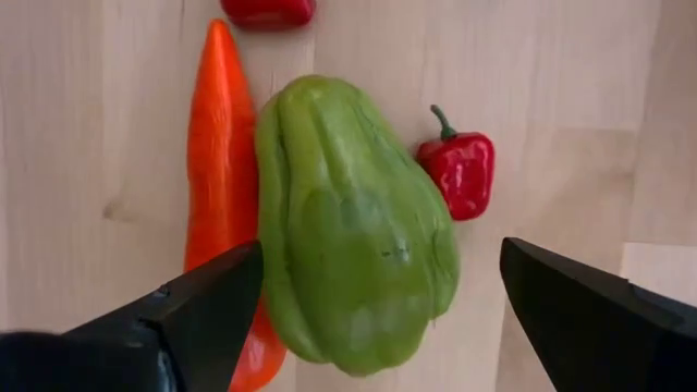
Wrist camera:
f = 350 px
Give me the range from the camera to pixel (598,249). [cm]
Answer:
Estimated at 15.7 cm.
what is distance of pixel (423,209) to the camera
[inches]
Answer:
Looks like 4.4 in.
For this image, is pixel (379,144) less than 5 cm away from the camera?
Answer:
nope
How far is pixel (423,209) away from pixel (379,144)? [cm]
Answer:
That's roughly 2.5 cm.
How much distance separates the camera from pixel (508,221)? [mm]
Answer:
Approximately 157 mm.
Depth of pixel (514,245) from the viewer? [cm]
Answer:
About 9.9 cm.
